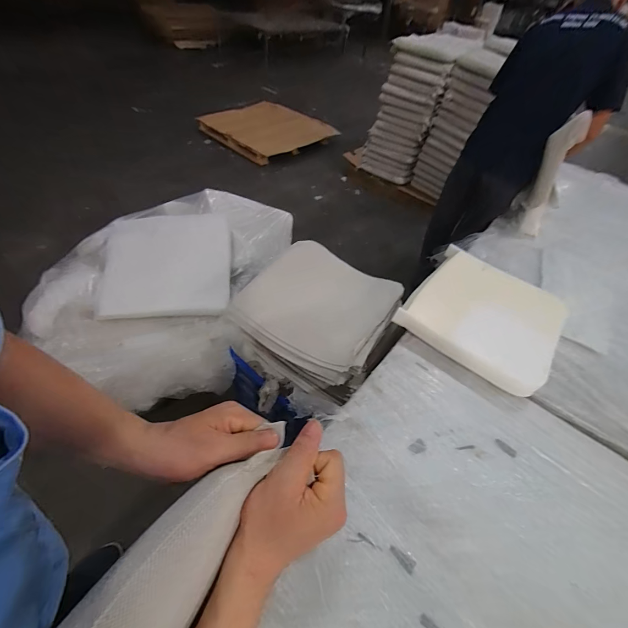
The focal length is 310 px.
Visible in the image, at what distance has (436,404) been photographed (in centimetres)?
80.8

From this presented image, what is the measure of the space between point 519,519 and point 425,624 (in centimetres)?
28.0

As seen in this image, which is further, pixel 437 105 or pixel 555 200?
pixel 437 105

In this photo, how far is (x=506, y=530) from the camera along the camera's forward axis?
622mm

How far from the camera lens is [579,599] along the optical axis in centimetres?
56.8

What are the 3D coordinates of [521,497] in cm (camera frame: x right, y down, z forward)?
(45.3, 40.3, 67.7)

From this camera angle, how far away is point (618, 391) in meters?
0.881

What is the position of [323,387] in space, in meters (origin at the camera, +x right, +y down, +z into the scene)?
(0.031, 0.238, 1.004)

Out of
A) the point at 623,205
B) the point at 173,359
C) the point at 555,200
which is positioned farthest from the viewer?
the point at 623,205

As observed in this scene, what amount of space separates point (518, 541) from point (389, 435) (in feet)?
0.995

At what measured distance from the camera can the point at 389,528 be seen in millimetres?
615

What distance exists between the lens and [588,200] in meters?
1.687

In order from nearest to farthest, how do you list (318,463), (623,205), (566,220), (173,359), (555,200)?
1. (318,463)
2. (173,359)
3. (555,200)
4. (566,220)
5. (623,205)

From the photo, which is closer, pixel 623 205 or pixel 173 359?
pixel 173 359

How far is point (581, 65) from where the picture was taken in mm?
1159

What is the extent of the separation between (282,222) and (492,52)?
1.783m

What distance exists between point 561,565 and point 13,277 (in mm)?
2694

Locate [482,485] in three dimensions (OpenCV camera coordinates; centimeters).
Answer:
(37.1, 37.7, 68.0)

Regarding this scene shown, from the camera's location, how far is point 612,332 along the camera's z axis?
1.032 m

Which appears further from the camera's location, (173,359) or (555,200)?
(555,200)

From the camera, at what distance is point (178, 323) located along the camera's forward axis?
50.62 inches

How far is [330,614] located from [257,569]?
41.7cm

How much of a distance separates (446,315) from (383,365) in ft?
0.929
